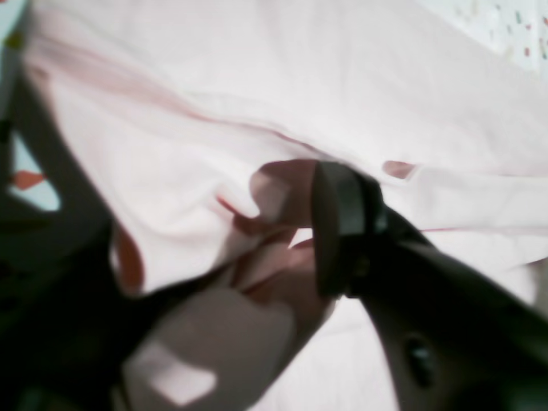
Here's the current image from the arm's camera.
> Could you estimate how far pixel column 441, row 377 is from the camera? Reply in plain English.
The camera is 60 millimetres from pixel column 441, row 377.
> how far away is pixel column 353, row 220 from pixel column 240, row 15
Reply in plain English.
Roughly 92 millimetres.
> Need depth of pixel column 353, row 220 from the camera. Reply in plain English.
About 81 millimetres.
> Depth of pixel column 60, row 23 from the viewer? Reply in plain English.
Approximately 87 millimetres.
